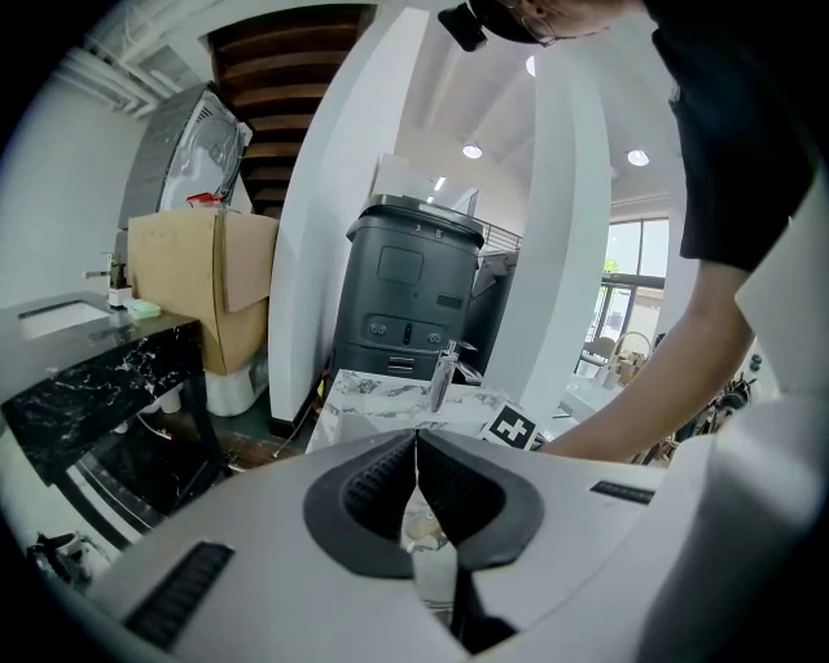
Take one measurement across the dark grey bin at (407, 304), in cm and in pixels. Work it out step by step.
True size ~ 50.9 cm
Edge pixels: (342, 291), (466, 307)
Apparent size = sqrt((466 - 342)**2 + (307 - 291)**2) = 125 px
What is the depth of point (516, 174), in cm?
406.4
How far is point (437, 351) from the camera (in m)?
0.809
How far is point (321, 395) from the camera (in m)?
0.827
